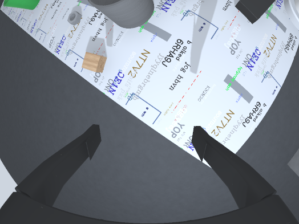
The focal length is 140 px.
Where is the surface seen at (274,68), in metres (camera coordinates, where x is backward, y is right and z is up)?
(-0.158, 0.213, 0.072)

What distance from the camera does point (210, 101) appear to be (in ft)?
0.646

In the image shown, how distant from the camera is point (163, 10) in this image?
0.178m

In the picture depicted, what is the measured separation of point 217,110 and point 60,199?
240.8 centimetres

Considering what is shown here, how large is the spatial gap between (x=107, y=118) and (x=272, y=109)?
4.080 feet

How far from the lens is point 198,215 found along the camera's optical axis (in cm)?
106.3

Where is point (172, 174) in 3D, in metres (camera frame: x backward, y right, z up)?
(-1.002, 0.176, -0.493)

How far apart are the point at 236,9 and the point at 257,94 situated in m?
0.146

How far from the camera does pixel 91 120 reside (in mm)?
1041

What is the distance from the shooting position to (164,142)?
0.953m

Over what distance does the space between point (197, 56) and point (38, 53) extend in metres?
1.597

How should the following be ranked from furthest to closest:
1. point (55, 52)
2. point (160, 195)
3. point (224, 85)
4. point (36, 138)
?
point (36, 138) > point (160, 195) > point (55, 52) > point (224, 85)

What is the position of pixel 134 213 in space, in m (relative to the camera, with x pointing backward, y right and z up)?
(-1.213, -0.155, -1.099)

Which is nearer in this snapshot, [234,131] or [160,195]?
[234,131]

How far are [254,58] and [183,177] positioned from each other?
102.0 cm

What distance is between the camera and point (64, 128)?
1134 millimetres

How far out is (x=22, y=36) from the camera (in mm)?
1053

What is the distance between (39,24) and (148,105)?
36.5 centimetres

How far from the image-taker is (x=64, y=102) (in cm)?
106.9

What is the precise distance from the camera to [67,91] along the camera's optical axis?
103.8 cm

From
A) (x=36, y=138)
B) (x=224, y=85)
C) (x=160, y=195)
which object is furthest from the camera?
(x=36, y=138)

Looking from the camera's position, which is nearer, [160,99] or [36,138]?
[160,99]
